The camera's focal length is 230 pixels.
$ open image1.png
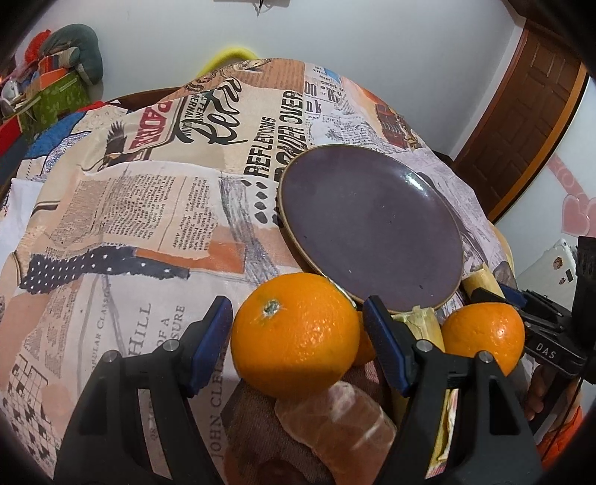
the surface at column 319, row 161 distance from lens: 22.1 cm.
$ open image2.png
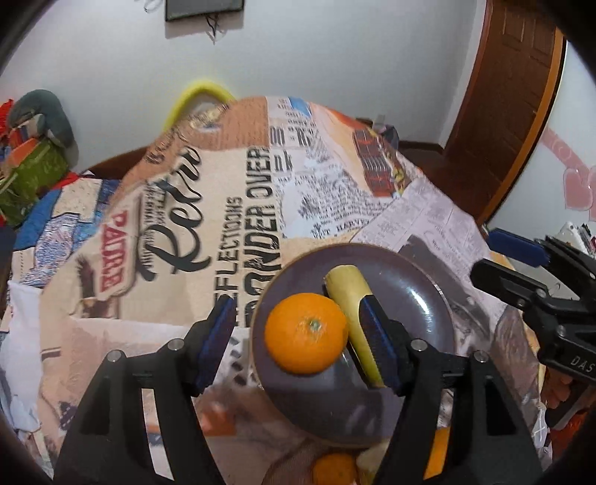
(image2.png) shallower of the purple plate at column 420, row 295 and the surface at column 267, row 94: The purple plate at column 420, row 295.
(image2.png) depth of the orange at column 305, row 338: 14.6 cm.
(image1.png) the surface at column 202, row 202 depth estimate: 16.7 cm.
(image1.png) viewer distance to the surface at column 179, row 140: 21.2 cm.
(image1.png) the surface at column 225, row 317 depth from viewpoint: 9.8 cm.
